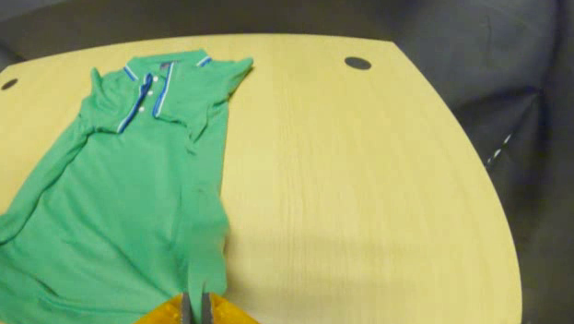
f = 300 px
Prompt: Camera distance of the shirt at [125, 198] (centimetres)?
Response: Close to 29.5 centimetres.

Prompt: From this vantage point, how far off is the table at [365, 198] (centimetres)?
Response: Roughly 33.2 centimetres.

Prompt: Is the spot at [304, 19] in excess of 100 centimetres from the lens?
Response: No

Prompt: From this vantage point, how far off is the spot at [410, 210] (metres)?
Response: I'd say 0.326 metres.

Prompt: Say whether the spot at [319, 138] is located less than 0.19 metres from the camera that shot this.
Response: No

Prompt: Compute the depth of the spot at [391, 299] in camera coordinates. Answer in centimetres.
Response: Maybe 25.1 centimetres.

